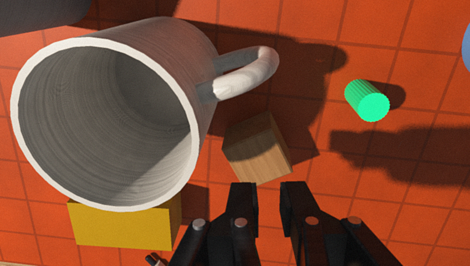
Relative to the gripper's fingertips, the mug is positioned 9.0 cm to the left, 1.4 cm up and 8.3 cm forward.
From the lens, the surface at (21,206) is about 27.2 cm away.
To line up with the block at (127,225), the gripper must shift left.
The gap between the jaw tips and the surface at (323,121) is about 9.8 cm.
